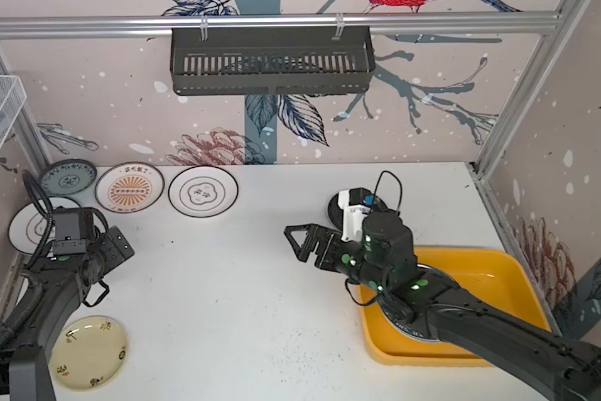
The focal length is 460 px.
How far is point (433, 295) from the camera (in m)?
0.613
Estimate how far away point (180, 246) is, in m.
1.086
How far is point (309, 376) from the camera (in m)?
0.877
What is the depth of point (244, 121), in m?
1.155
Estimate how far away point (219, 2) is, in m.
0.940
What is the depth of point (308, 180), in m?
1.214
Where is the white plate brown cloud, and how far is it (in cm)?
(196, 192), 116.5 cm
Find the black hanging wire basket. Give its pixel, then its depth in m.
(206, 60), 0.952 m
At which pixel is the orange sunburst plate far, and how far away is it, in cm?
(125, 187), 118.5 cm
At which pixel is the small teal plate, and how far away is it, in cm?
(66, 176), 120.8 cm
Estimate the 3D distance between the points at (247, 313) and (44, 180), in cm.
65.1
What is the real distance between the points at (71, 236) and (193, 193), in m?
0.492
